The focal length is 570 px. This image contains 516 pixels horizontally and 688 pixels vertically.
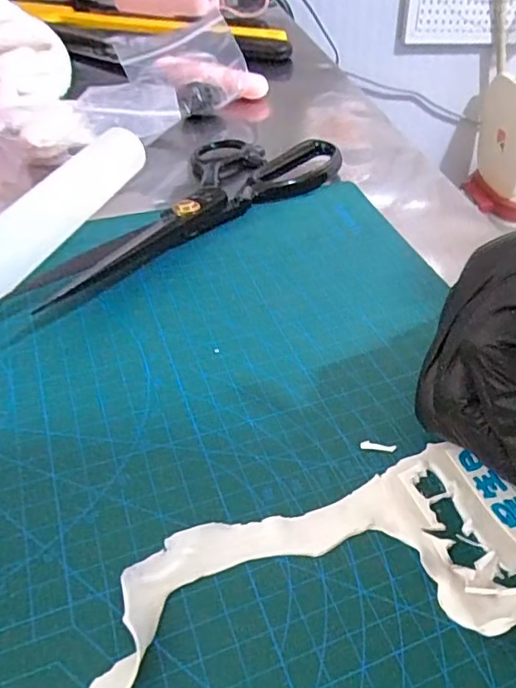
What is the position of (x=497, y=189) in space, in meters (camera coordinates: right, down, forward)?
(0.511, -0.321, 1.167)

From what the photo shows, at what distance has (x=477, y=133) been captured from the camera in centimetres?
119.6

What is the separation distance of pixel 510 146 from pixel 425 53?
0.24m

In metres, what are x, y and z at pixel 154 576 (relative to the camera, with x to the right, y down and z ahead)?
(-0.029, 0.070, 0.170)

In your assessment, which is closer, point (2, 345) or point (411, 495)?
point (411, 495)

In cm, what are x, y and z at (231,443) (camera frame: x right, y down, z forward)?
(-0.8, 3.8, 21.4)

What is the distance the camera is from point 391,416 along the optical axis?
218 millimetres

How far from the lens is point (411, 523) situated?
17.9cm

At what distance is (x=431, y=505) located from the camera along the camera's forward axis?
18.5 centimetres

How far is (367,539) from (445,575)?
28mm

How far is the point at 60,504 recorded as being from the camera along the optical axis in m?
0.20

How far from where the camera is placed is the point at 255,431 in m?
0.22

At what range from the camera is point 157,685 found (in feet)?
0.49

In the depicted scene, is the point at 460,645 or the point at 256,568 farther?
the point at 256,568

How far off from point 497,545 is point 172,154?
14.32 inches

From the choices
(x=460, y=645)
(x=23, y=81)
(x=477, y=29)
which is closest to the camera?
(x=460, y=645)

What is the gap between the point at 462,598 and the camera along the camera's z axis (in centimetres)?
15.7

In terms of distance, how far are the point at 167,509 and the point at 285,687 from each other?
7.0cm

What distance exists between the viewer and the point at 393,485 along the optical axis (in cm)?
19.2

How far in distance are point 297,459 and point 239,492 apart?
25 millimetres

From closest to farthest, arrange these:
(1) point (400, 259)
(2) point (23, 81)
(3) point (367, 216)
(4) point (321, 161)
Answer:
(1) point (400, 259)
(3) point (367, 216)
(4) point (321, 161)
(2) point (23, 81)

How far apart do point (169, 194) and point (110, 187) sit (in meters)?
0.08

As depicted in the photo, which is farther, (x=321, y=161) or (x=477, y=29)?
(x=477, y=29)
